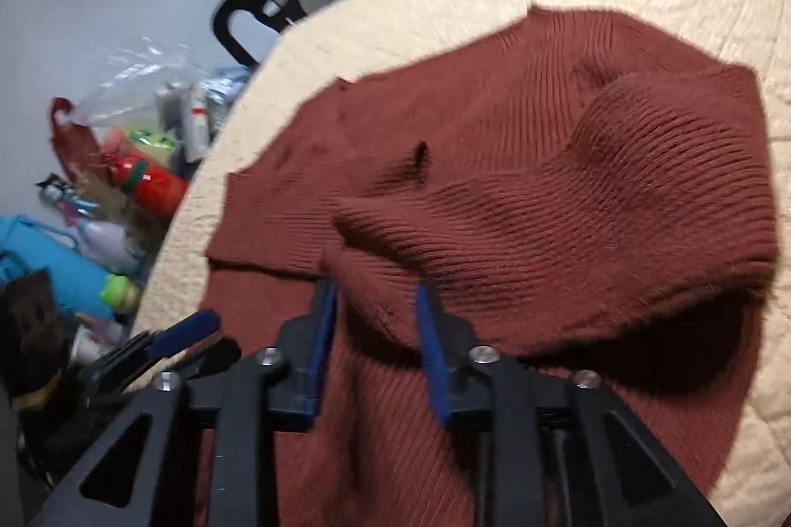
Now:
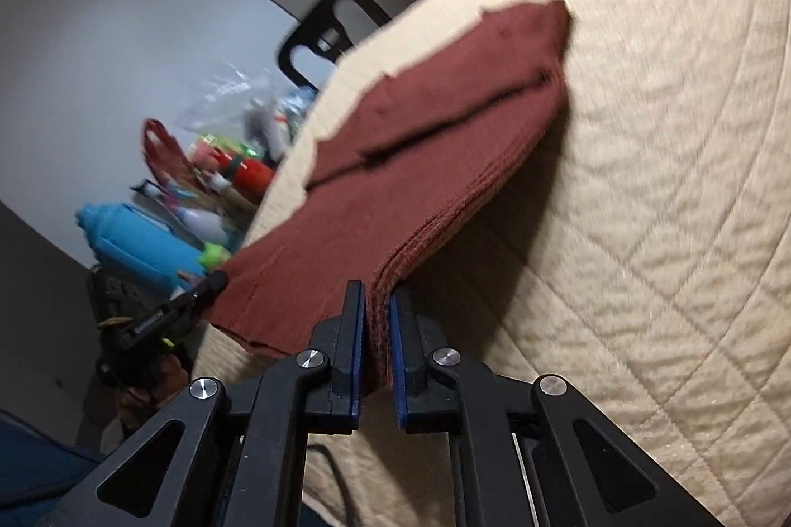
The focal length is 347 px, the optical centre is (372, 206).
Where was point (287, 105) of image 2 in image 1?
[210, 91]
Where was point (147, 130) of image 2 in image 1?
[55, 111]
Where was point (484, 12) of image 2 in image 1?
[542, 10]
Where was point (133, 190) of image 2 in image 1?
[38, 187]
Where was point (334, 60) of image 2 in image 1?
[280, 31]
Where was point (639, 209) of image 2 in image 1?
out of view
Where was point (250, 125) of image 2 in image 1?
[165, 114]
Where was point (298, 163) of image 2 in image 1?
[211, 187]
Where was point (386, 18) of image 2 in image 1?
out of view
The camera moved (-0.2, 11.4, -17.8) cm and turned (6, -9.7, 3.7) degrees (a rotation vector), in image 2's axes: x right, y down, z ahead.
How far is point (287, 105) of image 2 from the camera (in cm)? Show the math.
In image 1: (210, 91)
Lens distortion: too large to triangulate
Depth by eye ~ 81.0 cm
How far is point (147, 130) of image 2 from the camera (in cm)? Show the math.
In image 1: (55, 111)
Lens distortion: too large to triangulate
Depth by eye ~ 91.2 cm
